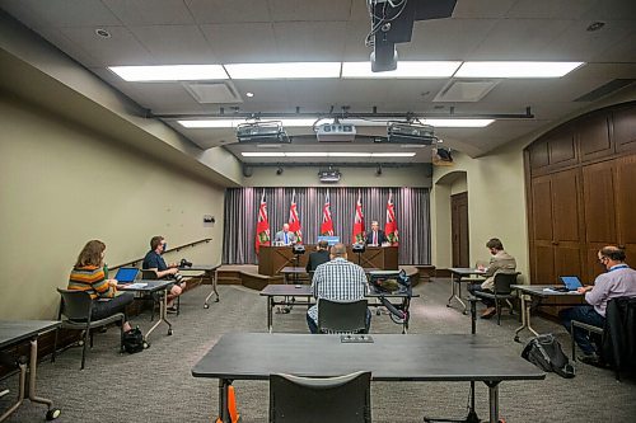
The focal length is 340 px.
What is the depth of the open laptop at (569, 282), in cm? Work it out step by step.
Endpoints: (562, 283), (581, 283)
True size ≈ 23.6 cm
Size in the image = 581 - 562 = 19 px
Depth = focal length * true size / size in the image = 340 * 23.6 / 19 = 422.3 cm
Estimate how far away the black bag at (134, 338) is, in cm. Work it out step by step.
Endpoints: (133, 327), (133, 353)
True size ≈ 30.2 cm
Size in the image = 353 - 327 = 26 px
Depth = focal length * true size / size in the image = 340 * 30.2 / 26 = 394.9 cm
